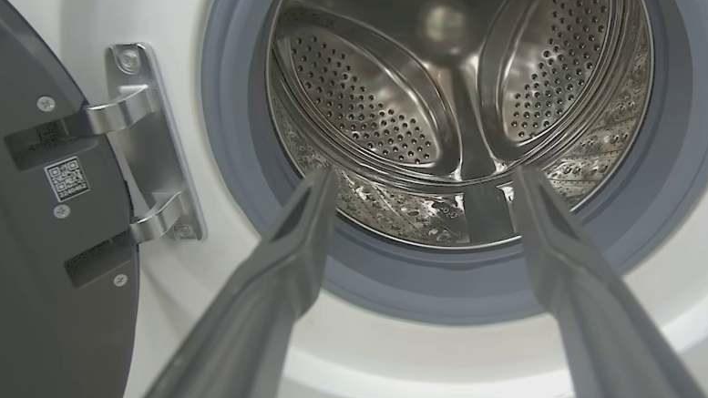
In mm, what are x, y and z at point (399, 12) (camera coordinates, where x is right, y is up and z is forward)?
(61, 264, 615)

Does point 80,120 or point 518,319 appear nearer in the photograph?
point 80,120

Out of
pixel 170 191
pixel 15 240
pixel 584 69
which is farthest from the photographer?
pixel 584 69

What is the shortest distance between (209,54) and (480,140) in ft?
1.679

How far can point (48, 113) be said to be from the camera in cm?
25.3

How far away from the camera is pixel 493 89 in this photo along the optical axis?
2.163 ft

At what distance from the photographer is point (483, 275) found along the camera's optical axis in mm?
394

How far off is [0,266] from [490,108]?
597 mm

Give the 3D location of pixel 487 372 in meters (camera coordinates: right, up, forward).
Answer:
(0.118, -0.155, 0.402)

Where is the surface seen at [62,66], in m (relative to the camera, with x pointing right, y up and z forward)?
(-0.157, 0.073, 0.264)

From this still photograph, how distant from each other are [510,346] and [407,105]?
41.5 centimetres

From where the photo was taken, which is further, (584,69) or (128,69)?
(584,69)

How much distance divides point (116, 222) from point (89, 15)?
123mm

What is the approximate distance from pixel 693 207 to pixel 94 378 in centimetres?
41.4

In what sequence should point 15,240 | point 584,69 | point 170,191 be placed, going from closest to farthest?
point 15,240, point 170,191, point 584,69

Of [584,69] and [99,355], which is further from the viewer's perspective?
[584,69]

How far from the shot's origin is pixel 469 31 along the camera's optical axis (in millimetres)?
617

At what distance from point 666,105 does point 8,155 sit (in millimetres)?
397

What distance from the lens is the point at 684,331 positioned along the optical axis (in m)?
0.332

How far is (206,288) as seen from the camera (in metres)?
0.390

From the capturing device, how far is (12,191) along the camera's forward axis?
25.2 cm

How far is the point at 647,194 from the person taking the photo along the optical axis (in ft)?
0.998

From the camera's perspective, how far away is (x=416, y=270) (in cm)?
40.8
